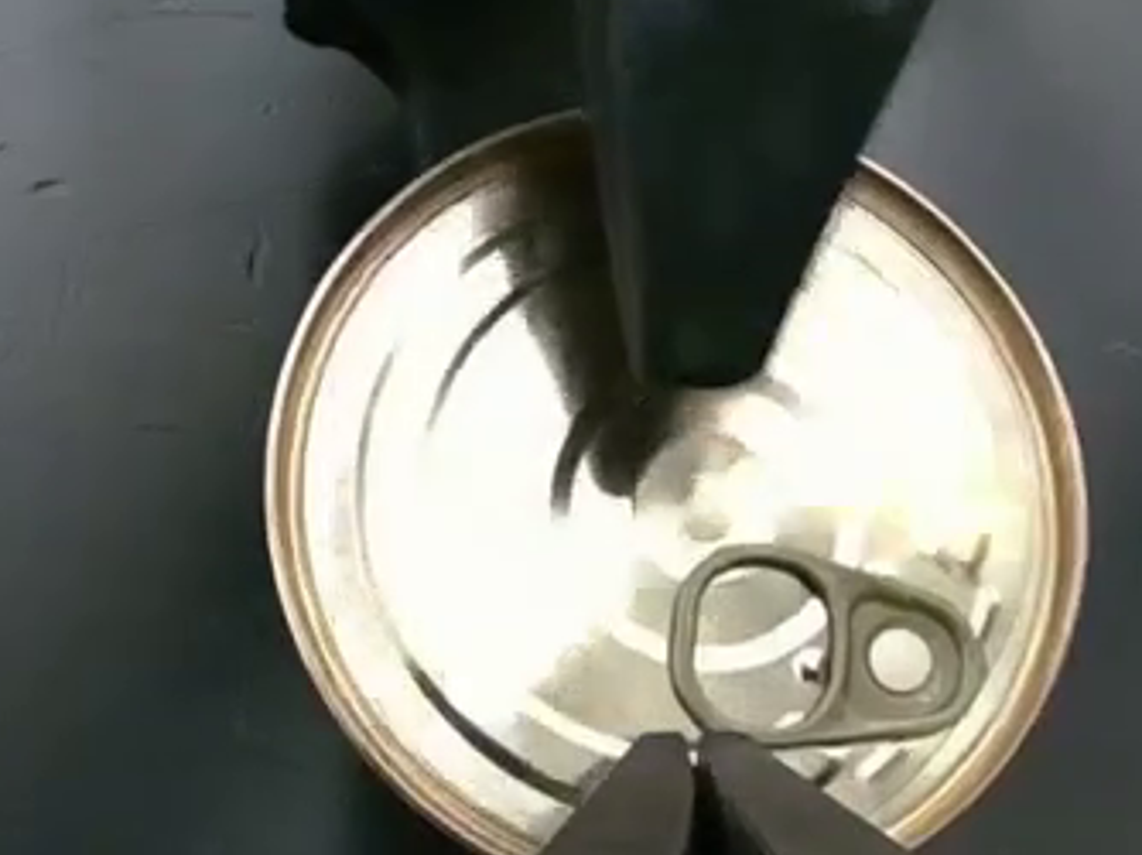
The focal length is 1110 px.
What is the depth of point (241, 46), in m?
0.222
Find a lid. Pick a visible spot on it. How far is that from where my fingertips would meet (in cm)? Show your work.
Where the fingertips would meet: pixel (693, 780), depth ~ 11.0 cm
Lid: pixel (507, 494), depth ~ 12.4 cm
Ahead = object depth - fingertip depth = 12.4 - 11.0 = 1.4 cm
Right of the fingertips ~ -1.9 cm
Down from the fingertips ~ -2.9 cm
Total distance = sqrt(ahead**2 + right**2 + down**2) = sqrt(1.4**2 + (-1.9)**2 + (-2.9)**2) = 3.7 cm
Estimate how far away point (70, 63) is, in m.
0.214
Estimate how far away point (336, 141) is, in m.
0.210
